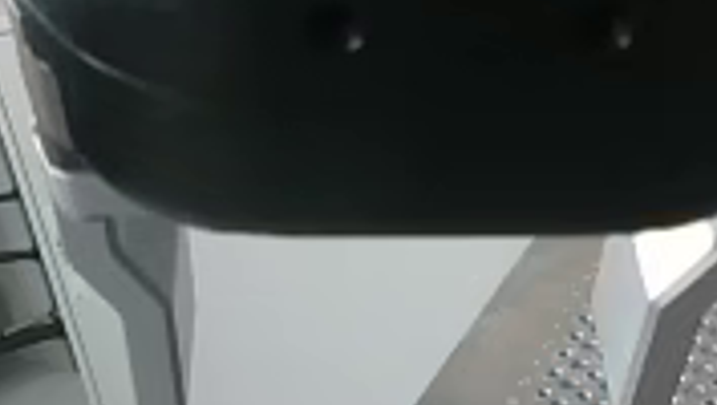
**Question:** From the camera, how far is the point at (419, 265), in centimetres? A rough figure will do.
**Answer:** 161 centimetres from the camera.

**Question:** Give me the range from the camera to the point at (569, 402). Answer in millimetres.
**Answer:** Somewhere near 591 millimetres.

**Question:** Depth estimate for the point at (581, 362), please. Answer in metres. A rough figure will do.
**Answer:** Estimated at 0.63 metres.

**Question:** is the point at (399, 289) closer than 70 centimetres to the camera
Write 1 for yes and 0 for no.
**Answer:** 0

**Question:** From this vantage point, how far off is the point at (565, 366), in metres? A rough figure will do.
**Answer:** It's about 0.63 metres away.

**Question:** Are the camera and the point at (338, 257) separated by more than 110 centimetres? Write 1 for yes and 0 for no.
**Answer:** 1

